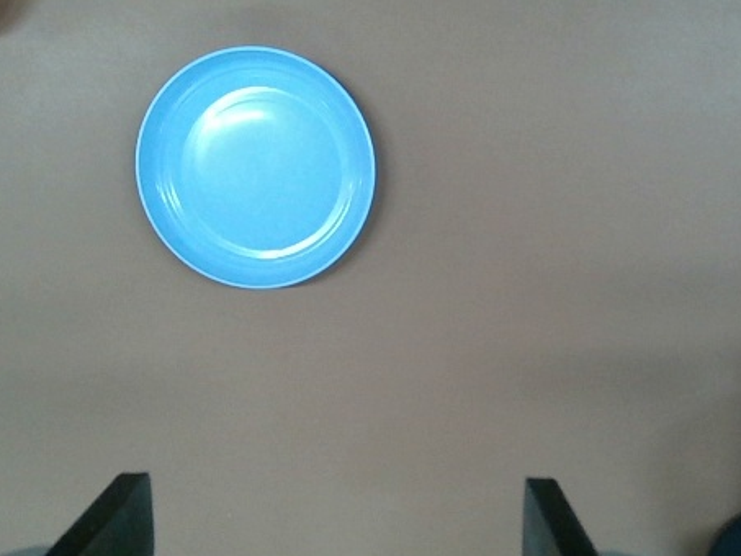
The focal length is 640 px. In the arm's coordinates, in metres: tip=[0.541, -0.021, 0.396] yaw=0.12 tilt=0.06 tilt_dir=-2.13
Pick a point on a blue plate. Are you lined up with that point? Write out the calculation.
Blue plate: at (257, 167)
Where the gripper would land: (386, 255)
Error right in the picture ≈ -0.108 m
Error up in the picture ≈ 0.079 m
Picture right, in the arm's axes = (cos(yaw), sin(yaw)) = (cos(0.12), sin(0.12)) = (0.993, 0.120)
Picture up, in the arm's axes = (-sin(yaw), cos(yaw)) = (-0.120, 0.993)
Move = error right * picture right + error up * picture up = -0.108 * (0.993, 0.120) + 0.079 * (-0.120, 0.993) = (-0.117, 0.065) m
New position = tip + move = (0.541, -0.021) + (-0.117, 0.065) = (0.424, 0.044) m
Length of the move = sqrt((-0.117)^2 + 0.065^2) = 0.134 m
Lined up (within 0.02 m)? 0.134 >= 0.02, so no
